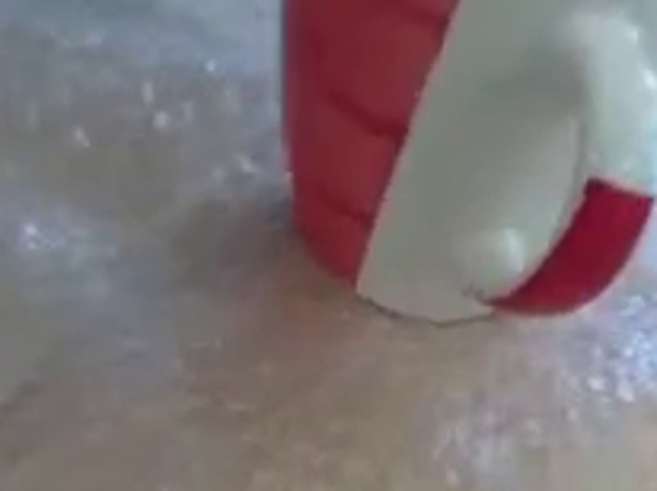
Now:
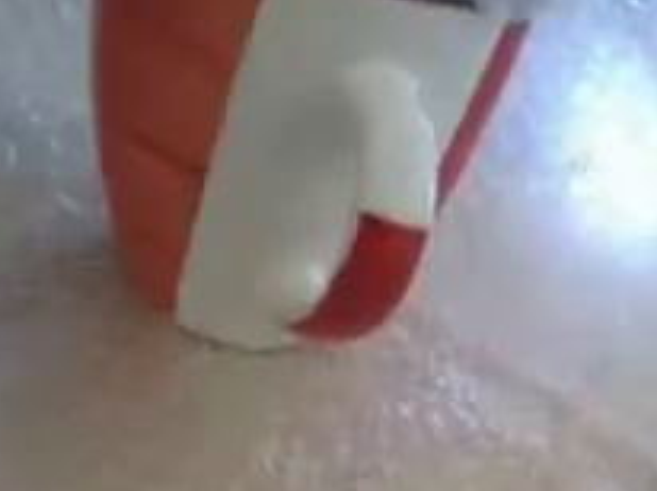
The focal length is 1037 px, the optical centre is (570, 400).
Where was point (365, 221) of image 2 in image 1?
[591, 188]
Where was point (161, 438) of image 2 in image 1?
[347, 411]
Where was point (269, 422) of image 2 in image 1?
[454, 396]
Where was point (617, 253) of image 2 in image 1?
out of view
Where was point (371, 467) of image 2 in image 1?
[558, 445]
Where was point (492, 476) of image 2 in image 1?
out of view
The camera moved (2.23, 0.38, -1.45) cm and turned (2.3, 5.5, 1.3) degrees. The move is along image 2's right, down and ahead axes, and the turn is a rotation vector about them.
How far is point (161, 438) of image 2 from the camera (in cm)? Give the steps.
In image 1: (347, 411)
Lens distortion: small
Corrected for the turn = (347, 411) rotated by (-2.3, -5.5, -1.3) degrees = (241, 460)
Shift in x = 241 − 161 = 80 px
Pixels from centre = 241 − 570 = -329 px
Depth = (focal length × move right − pixels from centre × move ahead) ÷ shift = (1037 × 2.23 − (-329) × (-1.45)) ÷ 80 = (2312.51 − 477.05) ÷ 80 = 1835.46 ÷ 80 = 22.9 cm
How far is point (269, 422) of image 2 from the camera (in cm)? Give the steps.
In image 1: (454, 396)
Lens distortion: small
Corrected for the turn = (454, 396) rotated by (-2.3, -5.5, -1.3) degrees = (352, 442)
Shift in x = 352 − 269 = 83 px
Pixels from centre = 352 − 570 = -218 px
Depth = (focal length × move right − pixels from centre × move ahead) ÷ shift = (1037 × 2.23 − (-218) × (-1.45)) ÷ 83 = (2312.51 − 316.1) ÷ 83 = 1996.41 ÷ 83 = 24.1 cm
